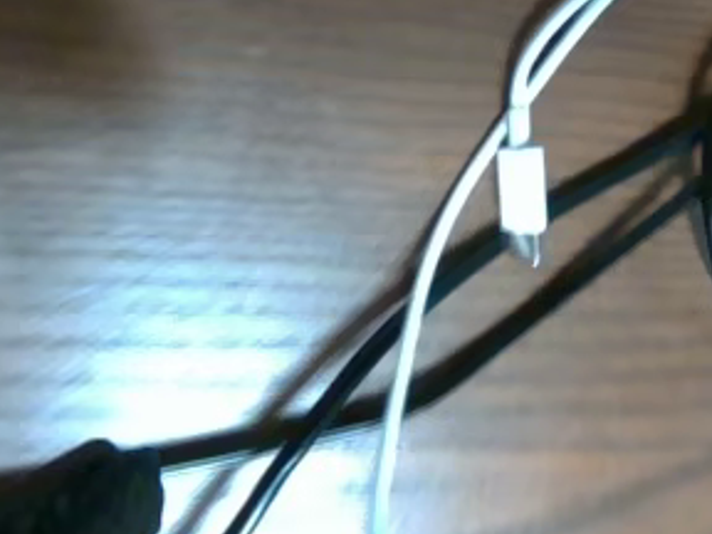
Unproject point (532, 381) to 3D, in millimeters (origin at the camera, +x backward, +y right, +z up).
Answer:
(-185, 41, -27)

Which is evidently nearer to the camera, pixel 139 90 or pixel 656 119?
pixel 139 90

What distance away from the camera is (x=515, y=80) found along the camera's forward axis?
15.6 centimetres

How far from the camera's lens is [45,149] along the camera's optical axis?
14.5cm

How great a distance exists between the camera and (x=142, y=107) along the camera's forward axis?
145mm

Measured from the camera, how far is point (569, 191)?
6.66 inches

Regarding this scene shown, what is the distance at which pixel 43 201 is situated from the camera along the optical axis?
0.485 ft

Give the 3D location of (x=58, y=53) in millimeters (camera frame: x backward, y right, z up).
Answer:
(-139, -48, 35)

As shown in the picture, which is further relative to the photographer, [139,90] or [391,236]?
[391,236]

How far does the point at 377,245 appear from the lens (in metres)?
0.164

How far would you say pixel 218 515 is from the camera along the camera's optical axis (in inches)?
7.03

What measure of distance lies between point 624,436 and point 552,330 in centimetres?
4.0

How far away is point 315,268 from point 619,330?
0.075 metres

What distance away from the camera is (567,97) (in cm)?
16.1

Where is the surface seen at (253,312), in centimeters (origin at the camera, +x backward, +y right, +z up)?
(-16.4, -1.9, -0.9)

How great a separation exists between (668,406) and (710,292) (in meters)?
0.032

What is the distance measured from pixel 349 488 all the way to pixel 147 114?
0.091 m

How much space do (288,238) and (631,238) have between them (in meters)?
0.078

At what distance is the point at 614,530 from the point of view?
0.209 meters

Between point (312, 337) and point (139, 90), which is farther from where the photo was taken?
point (312, 337)

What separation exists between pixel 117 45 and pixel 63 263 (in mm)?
40
